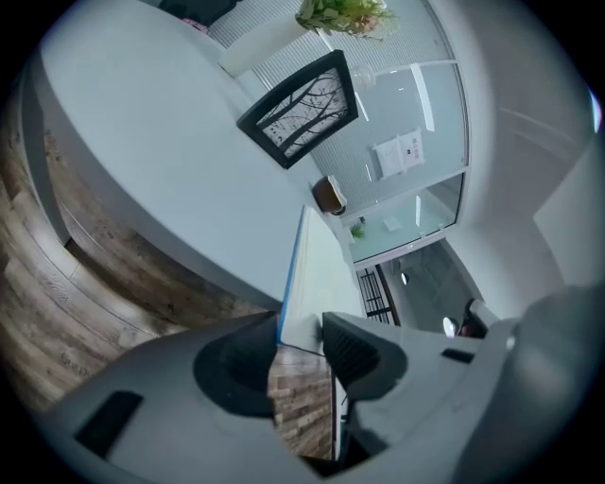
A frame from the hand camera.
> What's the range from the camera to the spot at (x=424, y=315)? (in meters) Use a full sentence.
The spot at (x=424, y=315) lies at roughly 3.277 m from the camera.
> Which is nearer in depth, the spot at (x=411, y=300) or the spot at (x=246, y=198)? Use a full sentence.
Depth-wise, of the spot at (x=411, y=300) and the spot at (x=246, y=198), the nearer is the spot at (x=246, y=198).
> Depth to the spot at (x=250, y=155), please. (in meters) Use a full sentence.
The photo places the spot at (x=250, y=155) at a depth of 0.135 m.
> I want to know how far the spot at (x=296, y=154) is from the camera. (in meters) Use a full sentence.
The spot at (x=296, y=154) sits 0.207 m from the camera.
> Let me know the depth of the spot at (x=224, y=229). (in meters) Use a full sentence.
The photo places the spot at (x=224, y=229) at a depth of 0.077 m.
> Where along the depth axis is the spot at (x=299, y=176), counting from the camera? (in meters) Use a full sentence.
The camera depth at the spot at (x=299, y=176) is 0.295 m.
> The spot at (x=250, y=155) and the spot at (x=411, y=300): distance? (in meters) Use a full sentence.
distance from the spot at (x=250, y=155) to the spot at (x=411, y=300) is roughly 5.574 m
